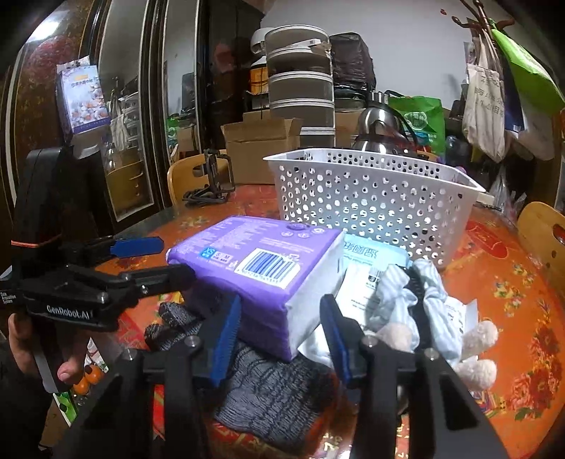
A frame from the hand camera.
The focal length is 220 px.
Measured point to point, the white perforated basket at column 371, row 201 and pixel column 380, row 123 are 35.8 cm apart.
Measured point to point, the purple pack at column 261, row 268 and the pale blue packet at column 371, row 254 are 14.8 cm apart.
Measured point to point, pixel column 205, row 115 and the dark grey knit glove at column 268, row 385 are 118.1 cm apart.
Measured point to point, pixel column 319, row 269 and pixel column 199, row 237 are 10.4 cm apart.
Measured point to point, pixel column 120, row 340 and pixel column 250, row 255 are 18.4 cm apart.
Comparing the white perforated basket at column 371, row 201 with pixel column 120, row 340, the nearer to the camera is pixel column 120, row 340.
